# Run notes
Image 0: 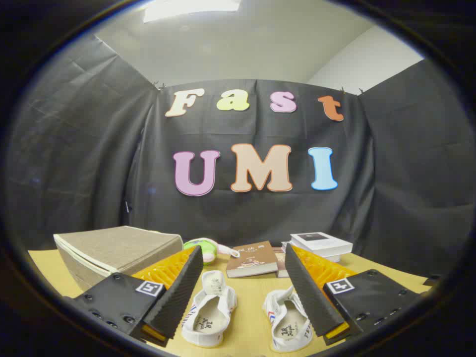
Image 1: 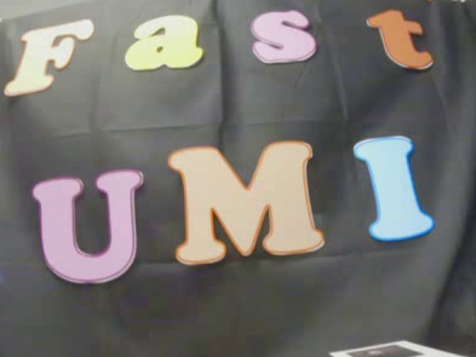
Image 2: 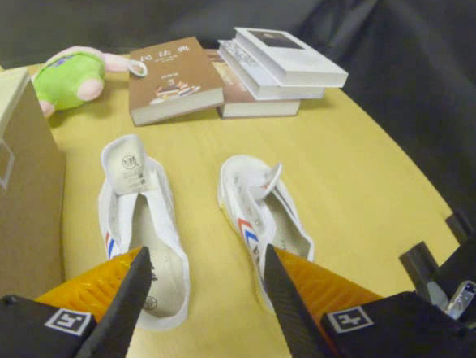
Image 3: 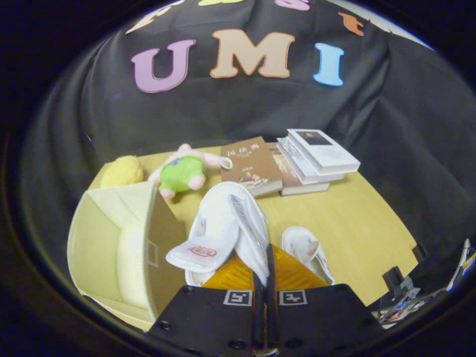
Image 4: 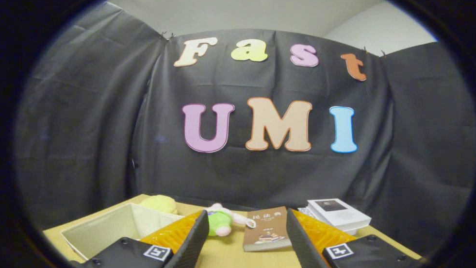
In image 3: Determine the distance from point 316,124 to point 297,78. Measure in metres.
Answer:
0.330
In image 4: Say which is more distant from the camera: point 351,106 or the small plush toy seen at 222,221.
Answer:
point 351,106
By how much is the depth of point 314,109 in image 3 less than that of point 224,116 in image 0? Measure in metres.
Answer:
0.360
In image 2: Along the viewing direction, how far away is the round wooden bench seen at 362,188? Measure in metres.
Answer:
0.432
